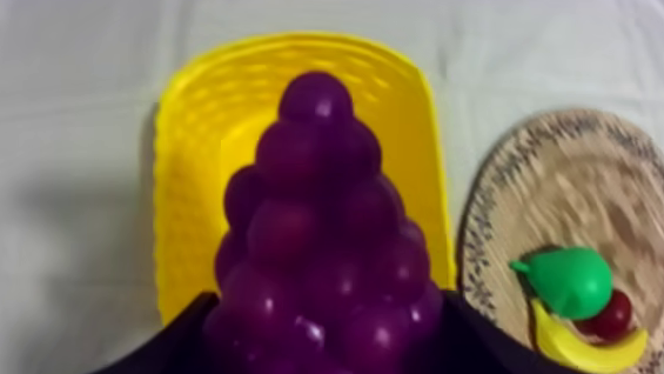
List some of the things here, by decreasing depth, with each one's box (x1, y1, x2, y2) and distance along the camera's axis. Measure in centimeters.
yellow plastic basket: [154, 33, 456, 323], 36.4 cm
red toy fruit: [575, 289, 632, 342], 35.5 cm
green toy pear: [510, 247, 613, 320], 34.1 cm

